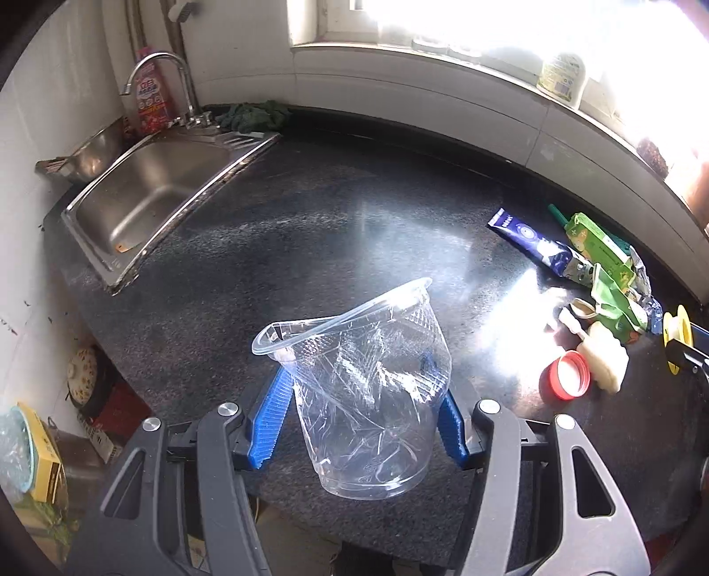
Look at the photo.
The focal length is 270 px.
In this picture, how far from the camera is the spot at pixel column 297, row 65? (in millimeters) 374
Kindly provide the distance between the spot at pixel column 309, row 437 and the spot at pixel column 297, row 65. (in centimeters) 55.6
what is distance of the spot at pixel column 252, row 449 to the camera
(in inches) 2.5
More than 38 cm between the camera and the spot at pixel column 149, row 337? No
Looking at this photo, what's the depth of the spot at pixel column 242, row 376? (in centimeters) 21.2
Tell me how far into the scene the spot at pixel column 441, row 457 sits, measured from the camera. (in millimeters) 180
